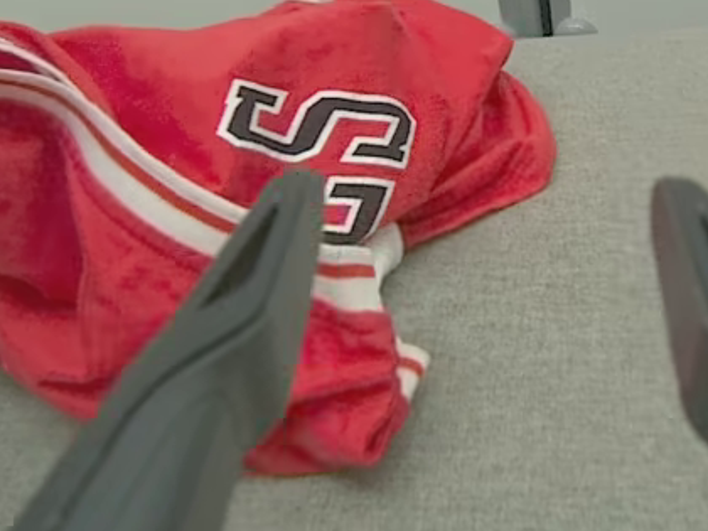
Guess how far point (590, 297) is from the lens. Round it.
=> 0.24 m
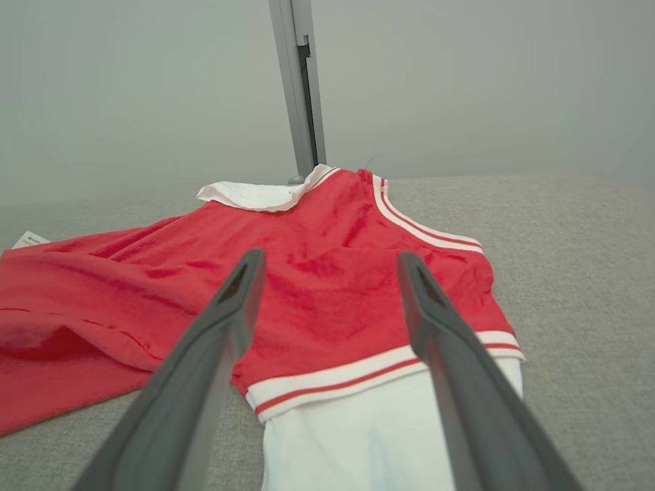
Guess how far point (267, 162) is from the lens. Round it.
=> 0.71 m
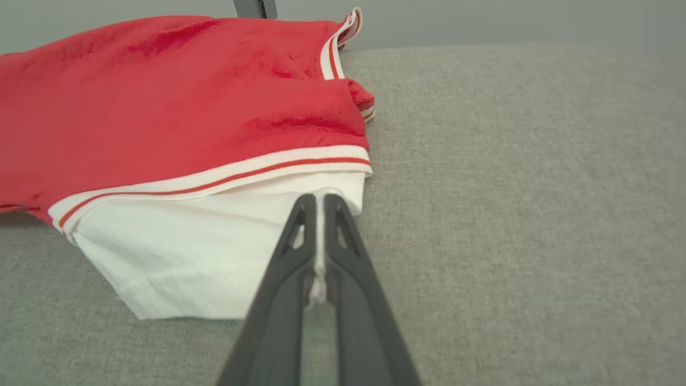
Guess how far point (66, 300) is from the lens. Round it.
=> 0.15 m
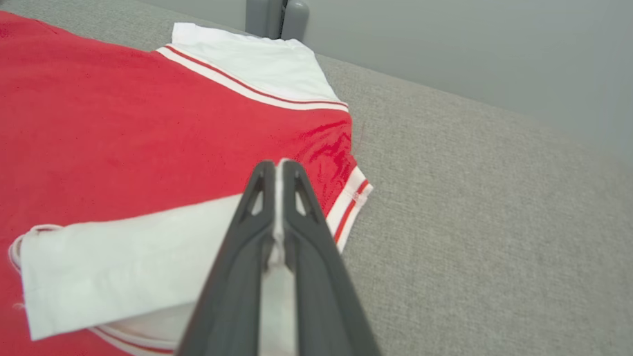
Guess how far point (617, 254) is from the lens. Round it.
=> 0.27 m
